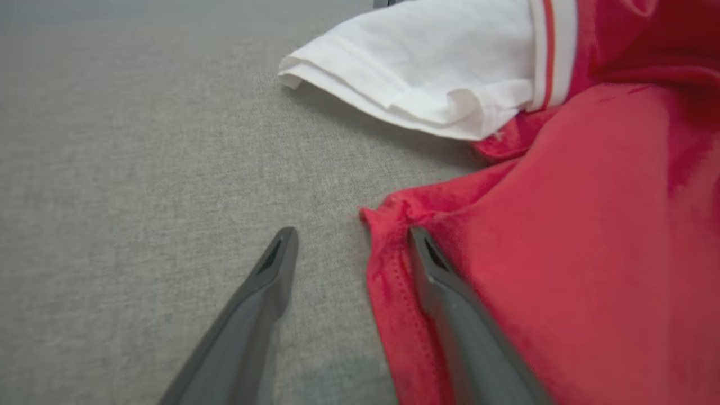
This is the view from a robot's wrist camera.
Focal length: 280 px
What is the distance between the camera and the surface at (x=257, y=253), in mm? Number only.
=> 96
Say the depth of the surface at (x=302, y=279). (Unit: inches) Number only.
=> 4
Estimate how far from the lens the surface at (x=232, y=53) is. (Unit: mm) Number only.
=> 167
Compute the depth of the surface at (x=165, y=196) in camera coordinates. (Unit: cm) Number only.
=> 10
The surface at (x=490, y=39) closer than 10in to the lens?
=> yes
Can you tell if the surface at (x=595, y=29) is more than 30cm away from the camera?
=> no
